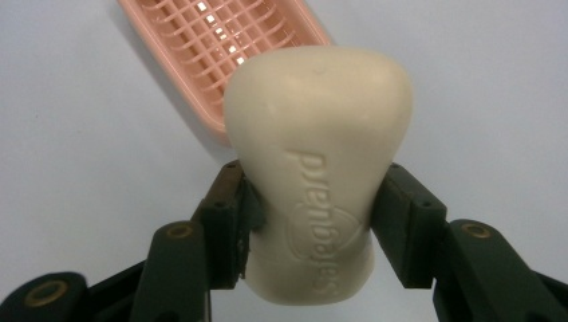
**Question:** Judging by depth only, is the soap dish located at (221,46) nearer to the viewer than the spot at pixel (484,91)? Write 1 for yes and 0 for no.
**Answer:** 1

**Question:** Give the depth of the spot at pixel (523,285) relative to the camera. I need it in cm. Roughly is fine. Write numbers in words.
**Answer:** Five centimetres.

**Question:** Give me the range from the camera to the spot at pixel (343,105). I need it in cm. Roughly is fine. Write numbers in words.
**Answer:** Seven centimetres.

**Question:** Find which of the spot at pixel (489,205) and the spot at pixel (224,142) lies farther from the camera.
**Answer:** The spot at pixel (489,205).

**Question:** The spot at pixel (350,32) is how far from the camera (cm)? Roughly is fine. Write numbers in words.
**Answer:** Twenty centimetres.

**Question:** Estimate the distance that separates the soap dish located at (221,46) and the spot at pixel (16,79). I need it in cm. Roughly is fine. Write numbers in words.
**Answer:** Twelve centimetres.

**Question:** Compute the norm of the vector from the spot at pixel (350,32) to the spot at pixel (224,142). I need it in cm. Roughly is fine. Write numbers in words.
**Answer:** Twelve centimetres.

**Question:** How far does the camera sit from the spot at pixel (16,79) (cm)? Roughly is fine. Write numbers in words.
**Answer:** Seventeen centimetres.

